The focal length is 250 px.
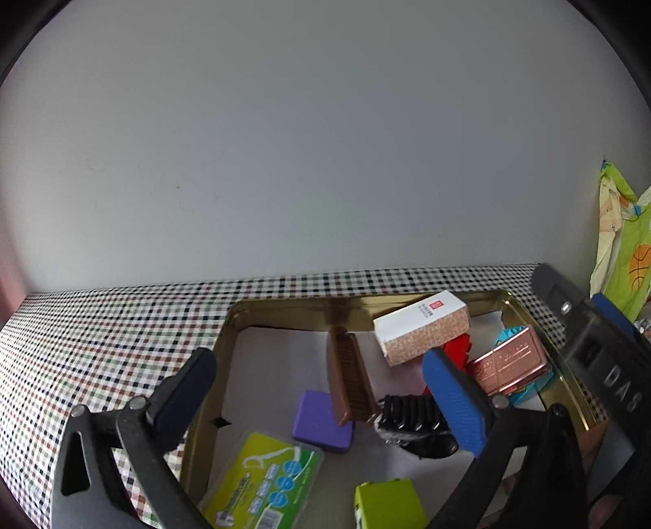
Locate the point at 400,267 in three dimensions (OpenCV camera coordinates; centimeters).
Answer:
(12.2, -1.6, 35.5)

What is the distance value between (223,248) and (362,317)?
8.30 inches

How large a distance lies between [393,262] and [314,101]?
9.55 inches

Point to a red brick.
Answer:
[458,350]

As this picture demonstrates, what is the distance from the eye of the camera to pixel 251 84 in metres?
0.21

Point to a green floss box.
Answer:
(265, 480)

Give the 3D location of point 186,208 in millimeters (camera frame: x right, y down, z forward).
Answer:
(-175, -92, 290)

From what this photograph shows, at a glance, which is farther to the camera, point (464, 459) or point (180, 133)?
point (180, 133)

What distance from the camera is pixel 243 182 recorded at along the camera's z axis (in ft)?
0.91

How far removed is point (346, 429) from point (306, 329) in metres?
0.11

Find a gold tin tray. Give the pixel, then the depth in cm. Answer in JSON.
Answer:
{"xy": [285, 306], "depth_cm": 23.4}

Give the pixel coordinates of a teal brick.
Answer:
[525,392]

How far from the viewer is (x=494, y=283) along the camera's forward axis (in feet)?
1.01

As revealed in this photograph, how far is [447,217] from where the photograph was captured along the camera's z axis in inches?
12.33

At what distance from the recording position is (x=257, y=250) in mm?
330

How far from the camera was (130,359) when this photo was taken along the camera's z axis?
202 mm

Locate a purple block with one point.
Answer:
(324, 419)

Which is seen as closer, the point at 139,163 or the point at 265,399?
the point at 265,399

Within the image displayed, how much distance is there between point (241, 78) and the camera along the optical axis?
8.08 inches

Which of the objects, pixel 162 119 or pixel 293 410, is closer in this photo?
pixel 293 410

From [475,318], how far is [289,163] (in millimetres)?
275

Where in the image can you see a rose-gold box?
[509, 362]

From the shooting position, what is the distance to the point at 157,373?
0.19 m
